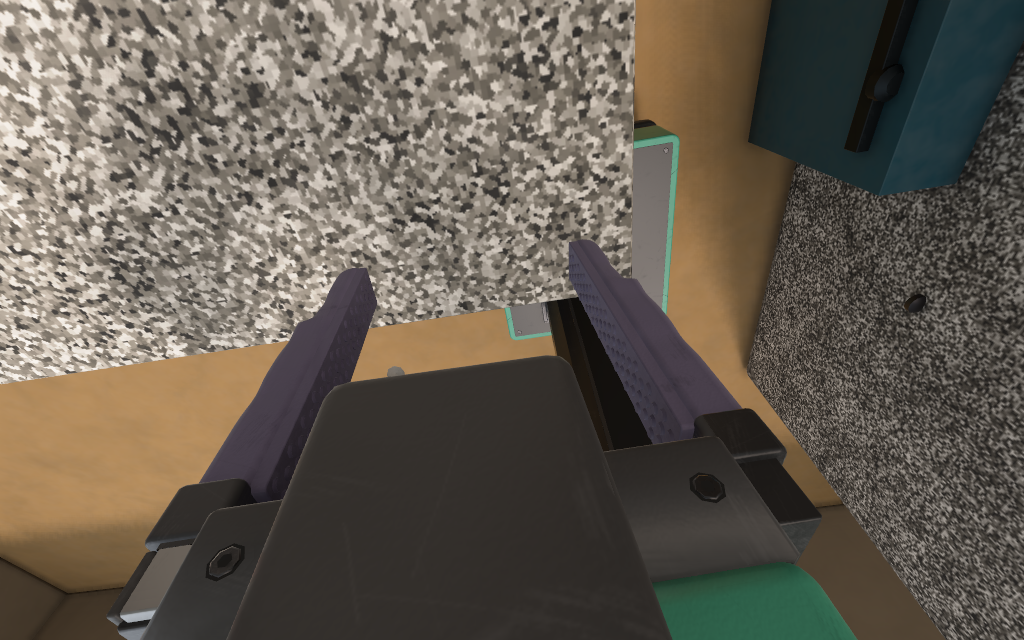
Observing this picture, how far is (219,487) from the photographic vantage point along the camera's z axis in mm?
74

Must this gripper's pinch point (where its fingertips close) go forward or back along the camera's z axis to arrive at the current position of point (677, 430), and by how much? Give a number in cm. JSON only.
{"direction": "back", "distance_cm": 8.4}

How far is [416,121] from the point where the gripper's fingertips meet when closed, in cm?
12.1

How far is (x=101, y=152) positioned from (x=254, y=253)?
0.09 m

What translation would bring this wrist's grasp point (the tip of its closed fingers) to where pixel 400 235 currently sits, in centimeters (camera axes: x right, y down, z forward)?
(-5.8, -3.7, 10.5)

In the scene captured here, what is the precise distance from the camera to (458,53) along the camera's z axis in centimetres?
21.4

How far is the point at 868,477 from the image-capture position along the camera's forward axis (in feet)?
3.06

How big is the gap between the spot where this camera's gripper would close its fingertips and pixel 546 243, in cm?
12.4

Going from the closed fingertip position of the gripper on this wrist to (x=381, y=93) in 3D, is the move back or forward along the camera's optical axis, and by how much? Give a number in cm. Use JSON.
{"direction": "forward", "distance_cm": 5.7}

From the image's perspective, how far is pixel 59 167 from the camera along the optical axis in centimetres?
24.0

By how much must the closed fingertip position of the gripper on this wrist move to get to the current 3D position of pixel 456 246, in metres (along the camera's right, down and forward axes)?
(-0.021, -0.031, 0.111)

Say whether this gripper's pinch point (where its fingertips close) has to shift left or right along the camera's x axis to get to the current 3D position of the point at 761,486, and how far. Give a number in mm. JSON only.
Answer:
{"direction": "right", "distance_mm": 59}

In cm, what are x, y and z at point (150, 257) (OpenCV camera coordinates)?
(-24.6, -4.3, 27.5)

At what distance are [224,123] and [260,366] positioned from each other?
135.5 centimetres

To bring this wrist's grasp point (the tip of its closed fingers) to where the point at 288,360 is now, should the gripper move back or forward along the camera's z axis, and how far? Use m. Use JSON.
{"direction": "back", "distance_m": 0.057}

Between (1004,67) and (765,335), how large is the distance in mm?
823

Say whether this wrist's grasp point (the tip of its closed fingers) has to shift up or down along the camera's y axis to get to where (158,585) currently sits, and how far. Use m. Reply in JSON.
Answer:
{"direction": "down", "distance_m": 0.060}

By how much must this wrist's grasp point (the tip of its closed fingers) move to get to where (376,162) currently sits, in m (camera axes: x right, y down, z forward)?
(-0.065, -0.076, 0.078)

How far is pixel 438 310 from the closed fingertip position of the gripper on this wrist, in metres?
0.15

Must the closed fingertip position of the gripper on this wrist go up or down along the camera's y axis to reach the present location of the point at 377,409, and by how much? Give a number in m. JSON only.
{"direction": "down", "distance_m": 0.030}
